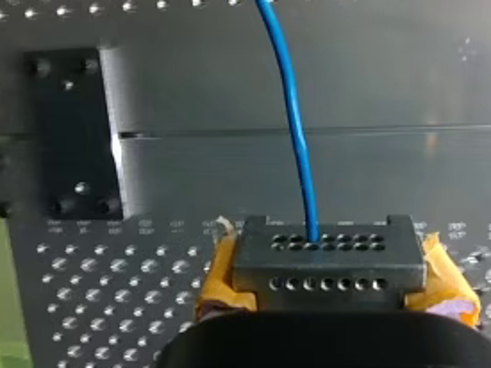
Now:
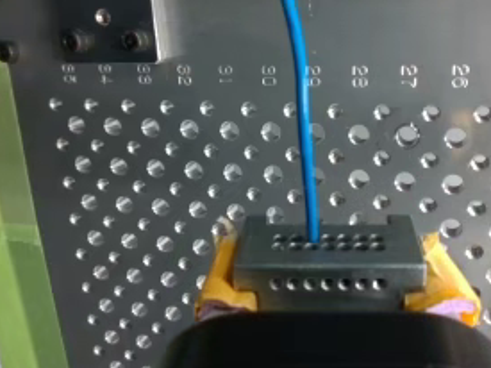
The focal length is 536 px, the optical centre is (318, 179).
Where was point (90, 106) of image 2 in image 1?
[70, 250]
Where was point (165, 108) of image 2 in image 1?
[130, 250]
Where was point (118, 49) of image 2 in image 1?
[94, 211]
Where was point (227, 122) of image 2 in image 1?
[178, 261]
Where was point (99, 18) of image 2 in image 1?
[78, 189]
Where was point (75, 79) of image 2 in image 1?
[59, 230]
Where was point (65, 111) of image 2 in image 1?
[50, 254]
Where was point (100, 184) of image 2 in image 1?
[78, 309]
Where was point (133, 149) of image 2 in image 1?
[104, 281]
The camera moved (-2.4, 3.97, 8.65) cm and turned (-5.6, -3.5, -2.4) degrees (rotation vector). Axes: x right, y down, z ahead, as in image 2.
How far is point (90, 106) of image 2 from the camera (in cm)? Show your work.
Same point in image 1: (70, 250)
Lens distortion: small
With the camera's turn undone = (70, 250) rotated by (5.6, 3.5, 2.4) degrees = (109, 187)
Shift in y = 187 − 106 = 81 px
Pixels from centre = 187 − 179 = 8 px
Depth = (focal length × move down − pixels from centre × move ahead) ÷ shift = (536 × 3.97 − 8 × 8.65) ÷ 81 = (2127.92 − 69.2) ÷ 81 = 2058.72 ÷ 81 = 25.4 cm
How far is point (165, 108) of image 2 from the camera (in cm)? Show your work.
Same point in image 1: (130, 250)
Lens distortion: small
With the camera's turn undone = (130, 250) rotated by (5.6, 3.5, 2.4) degrees = (166, 189)
Shift in y = 189 − 108 = 81 px
Pixels from centre = 189 − 179 = 10 px
Depth = (focal length × move down − pixels from centre × move ahead) ÷ shift = (536 × 3.97 − 10 × 8.65) ÷ 81 = (2127.92 − 86.5) ÷ 81 = 2041.42 ÷ 81 = 25.2 cm
